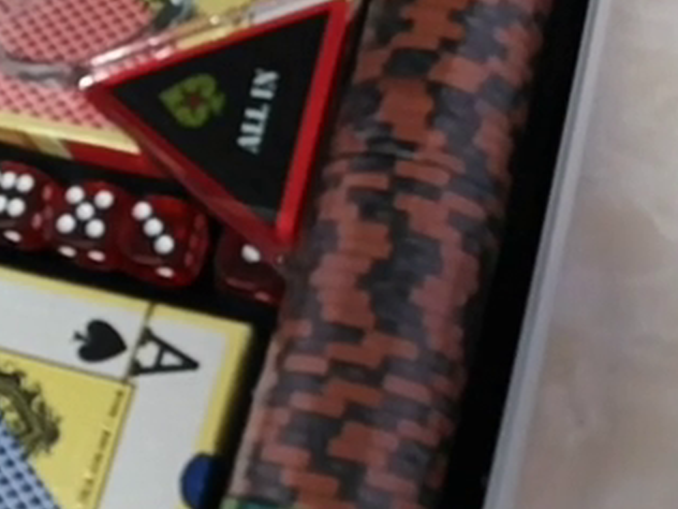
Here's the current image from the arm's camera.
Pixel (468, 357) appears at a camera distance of 20.4 cm.
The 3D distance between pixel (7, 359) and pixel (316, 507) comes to 7.7 cm.
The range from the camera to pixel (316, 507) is 18.5 cm.
